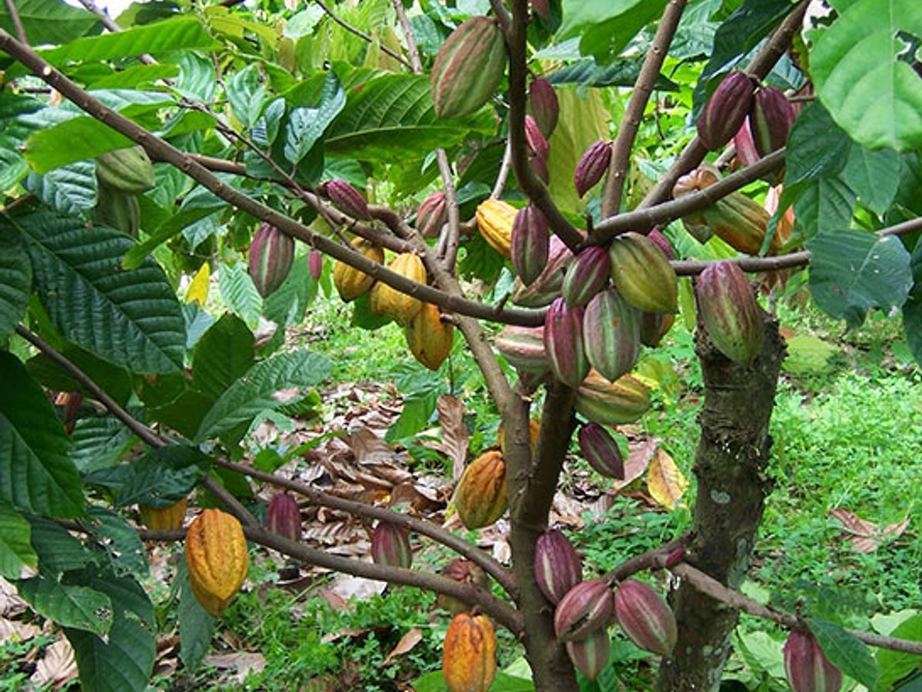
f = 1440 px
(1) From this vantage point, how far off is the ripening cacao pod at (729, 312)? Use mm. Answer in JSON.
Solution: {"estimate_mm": 1843}
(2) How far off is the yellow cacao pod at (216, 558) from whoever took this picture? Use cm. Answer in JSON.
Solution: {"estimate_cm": 226.6}
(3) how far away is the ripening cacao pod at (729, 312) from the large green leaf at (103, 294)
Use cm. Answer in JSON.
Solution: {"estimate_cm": 90.8}
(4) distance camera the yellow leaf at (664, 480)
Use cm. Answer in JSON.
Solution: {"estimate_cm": 379.8}
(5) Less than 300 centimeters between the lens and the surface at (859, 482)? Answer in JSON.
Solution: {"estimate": false}
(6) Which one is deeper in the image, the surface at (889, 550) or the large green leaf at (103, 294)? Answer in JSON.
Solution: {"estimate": "surface at (889, 550)"}
